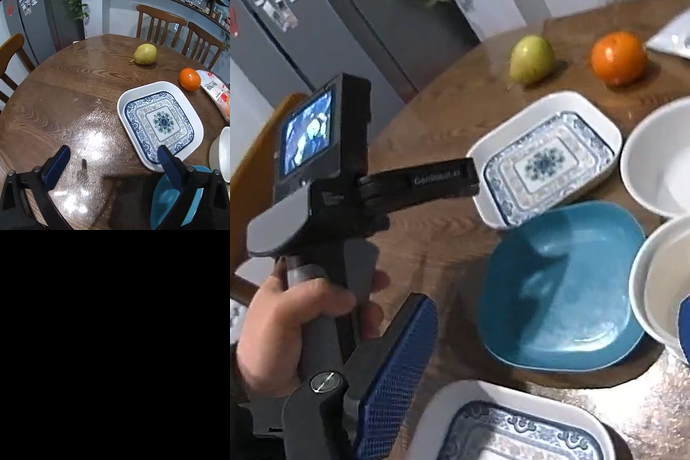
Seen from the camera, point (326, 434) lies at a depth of seven centimetres.
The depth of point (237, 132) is one hundred seventy-one centimetres.
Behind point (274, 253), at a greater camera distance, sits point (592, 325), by four centimetres.
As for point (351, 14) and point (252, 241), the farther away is point (351, 14).
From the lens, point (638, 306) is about nineteen centimetres away.
